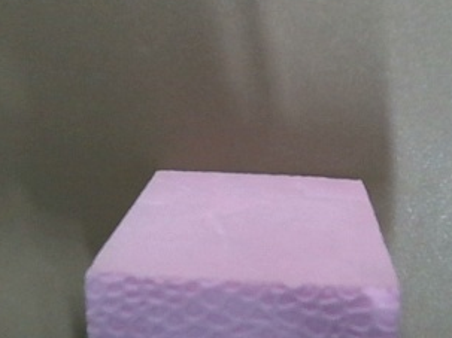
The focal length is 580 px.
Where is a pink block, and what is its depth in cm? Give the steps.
Pixel: (242, 291)
Edge pixels: (88, 326), (396, 326)
Size in pixels = 396 - 88 = 308 px
Real size ~ 5.8 cm
Depth = focal length * real size / size in pixels = 580 * 5.8 / 308 = 10.9 cm
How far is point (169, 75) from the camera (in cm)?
15.9
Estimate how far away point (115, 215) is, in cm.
16.8
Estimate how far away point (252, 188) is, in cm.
15.4
